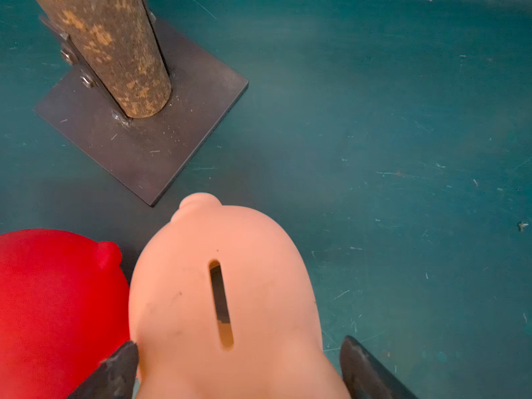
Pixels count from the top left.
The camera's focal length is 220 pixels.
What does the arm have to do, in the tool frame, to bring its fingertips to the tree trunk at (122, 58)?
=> 7.4 cm to the left, 10.2 cm up and 10.4 cm forward
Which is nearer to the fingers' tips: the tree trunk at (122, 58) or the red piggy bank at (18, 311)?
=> the red piggy bank
